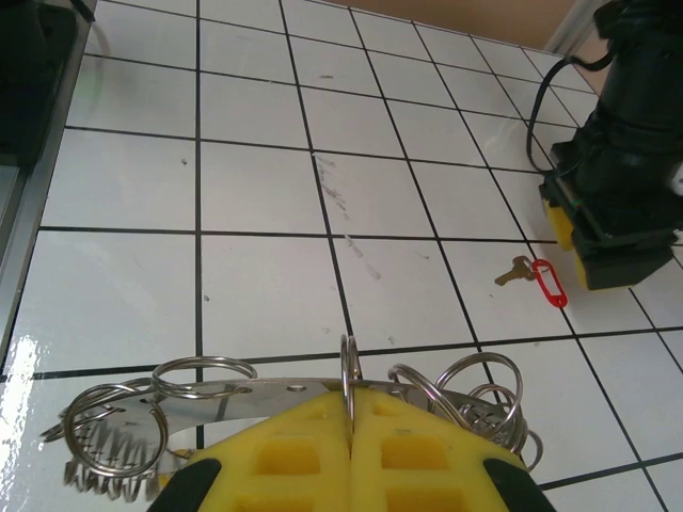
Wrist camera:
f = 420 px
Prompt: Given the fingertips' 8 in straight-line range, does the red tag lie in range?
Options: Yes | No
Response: No

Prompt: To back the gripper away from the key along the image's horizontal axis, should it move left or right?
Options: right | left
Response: left

